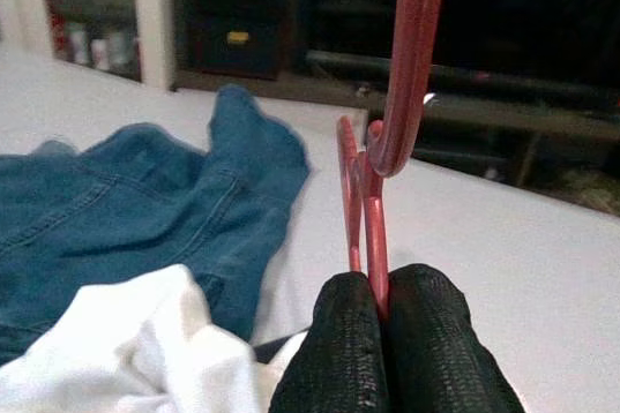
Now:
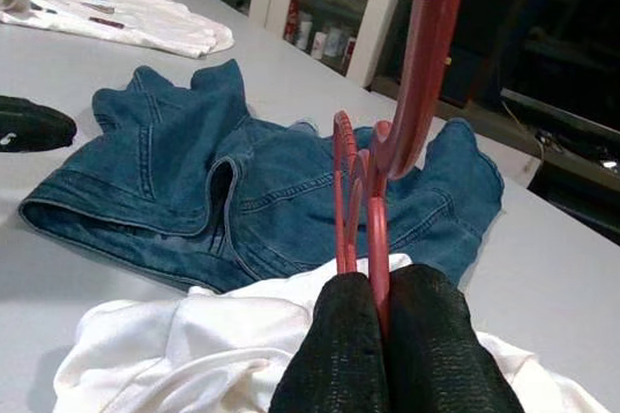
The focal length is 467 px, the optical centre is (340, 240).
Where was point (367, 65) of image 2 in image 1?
[161, 62]
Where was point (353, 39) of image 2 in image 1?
[137, 39]
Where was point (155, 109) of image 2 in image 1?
out of view
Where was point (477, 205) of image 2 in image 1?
[277, 174]
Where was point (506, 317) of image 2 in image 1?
hidden
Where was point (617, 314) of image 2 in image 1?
[451, 239]
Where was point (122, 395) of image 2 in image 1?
out of view
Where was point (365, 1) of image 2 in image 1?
out of view
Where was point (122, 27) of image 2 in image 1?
out of view
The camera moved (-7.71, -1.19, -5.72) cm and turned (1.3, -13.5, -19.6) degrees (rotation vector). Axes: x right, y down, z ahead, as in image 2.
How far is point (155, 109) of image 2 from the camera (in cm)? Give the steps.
Same point in image 1: out of view, so can't triangulate
Depth ≈ 45.0 cm
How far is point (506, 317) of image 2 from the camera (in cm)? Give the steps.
Same point in image 1: hidden, so can't triangulate
Depth ≈ 38.0 cm
